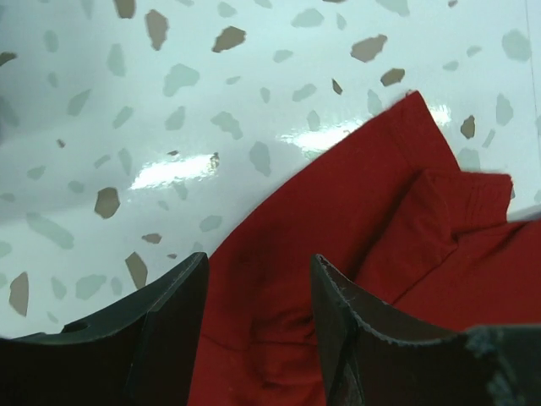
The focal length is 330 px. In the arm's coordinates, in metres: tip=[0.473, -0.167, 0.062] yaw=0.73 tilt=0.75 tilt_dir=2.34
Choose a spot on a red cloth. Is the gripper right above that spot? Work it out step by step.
Red cloth: pixel (385, 205)
Going straight down, the gripper lands at: (263, 240)
Offset right in the picture ≈ 0.070 m
Offset up in the picture ≈ 0.022 m
Picture right, in the arm's axes = (cos(yaw), sin(yaw)) = (cos(0.73), sin(0.73)) = (0.745, 0.667)
Picture up, in the arm's axes = (-sin(yaw), cos(yaw)) = (-0.667, 0.745)
Move = offset right × picture right + offset up × picture up = 0.070 × (0.745, 0.667) + 0.022 × (-0.667, 0.745) = (0.037, 0.063) m
Goal = tip + move = (0.473, -0.167) + (0.037, 0.063) = (0.510, -0.104) m
Length of the move = √(0.037² + 0.063²) = 0.073 m
Lined up (within 0.02 m)? 0.073 ≥ 0.02, so no
